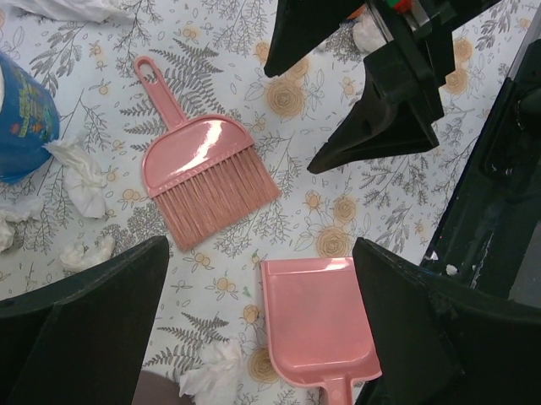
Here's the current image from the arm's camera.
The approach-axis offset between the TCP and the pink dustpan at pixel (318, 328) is 4.6 centimeters.
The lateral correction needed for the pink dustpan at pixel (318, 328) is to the right.
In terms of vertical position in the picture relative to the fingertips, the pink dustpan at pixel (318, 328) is further down.
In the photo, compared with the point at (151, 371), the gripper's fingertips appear higher.
